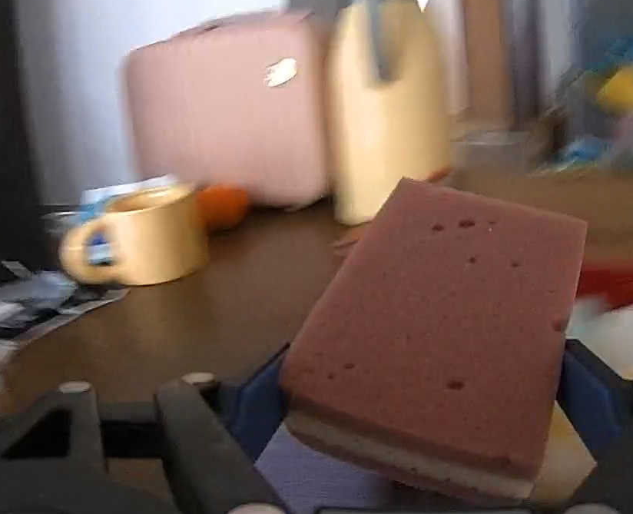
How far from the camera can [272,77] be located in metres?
0.68

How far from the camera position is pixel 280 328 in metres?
0.43

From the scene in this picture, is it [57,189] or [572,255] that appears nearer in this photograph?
[572,255]

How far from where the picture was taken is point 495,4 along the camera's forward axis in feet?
14.76

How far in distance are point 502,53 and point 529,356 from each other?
5091 mm

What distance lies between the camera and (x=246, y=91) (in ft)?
2.27

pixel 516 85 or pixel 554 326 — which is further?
pixel 516 85

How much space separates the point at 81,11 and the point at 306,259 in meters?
3.55

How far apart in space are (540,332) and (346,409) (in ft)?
0.17

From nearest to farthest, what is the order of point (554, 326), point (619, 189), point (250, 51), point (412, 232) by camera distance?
point (554, 326) < point (412, 232) < point (619, 189) < point (250, 51)

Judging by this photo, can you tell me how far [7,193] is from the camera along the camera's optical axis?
58.4 centimetres

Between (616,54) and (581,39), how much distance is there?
0.43 metres

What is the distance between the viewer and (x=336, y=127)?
0.66m

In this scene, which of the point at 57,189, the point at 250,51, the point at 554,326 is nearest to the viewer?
the point at 554,326

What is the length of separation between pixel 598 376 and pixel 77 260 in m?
0.52

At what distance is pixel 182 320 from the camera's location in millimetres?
470

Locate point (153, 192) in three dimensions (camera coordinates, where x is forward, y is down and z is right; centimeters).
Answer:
(60.0, -6.6, -17.8)

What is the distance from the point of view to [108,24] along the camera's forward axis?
3.27m

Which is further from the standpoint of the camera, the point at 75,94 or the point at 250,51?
the point at 75,94

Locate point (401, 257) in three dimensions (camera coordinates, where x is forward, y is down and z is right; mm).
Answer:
(151, 0, 22)

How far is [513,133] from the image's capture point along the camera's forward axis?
4605 mm

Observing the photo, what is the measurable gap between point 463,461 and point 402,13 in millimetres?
541

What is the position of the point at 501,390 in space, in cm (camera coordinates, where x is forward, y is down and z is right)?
(12.4, 3.1, 4.1)
